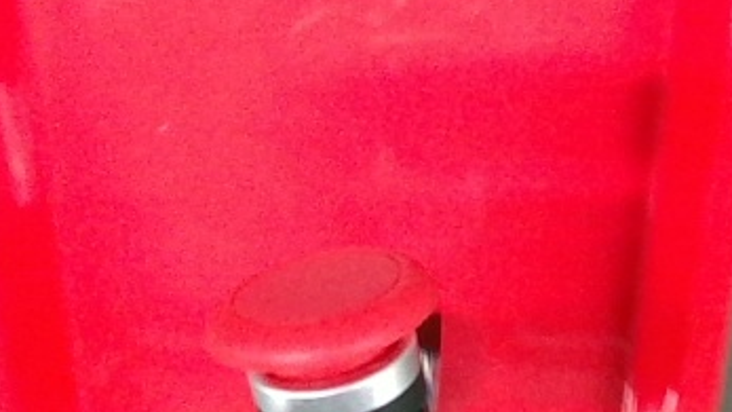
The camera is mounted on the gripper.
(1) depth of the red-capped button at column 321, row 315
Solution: The red-capped button at column 321, row 315 sits about 13.0 cm away.
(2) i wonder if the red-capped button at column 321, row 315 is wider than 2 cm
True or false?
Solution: true
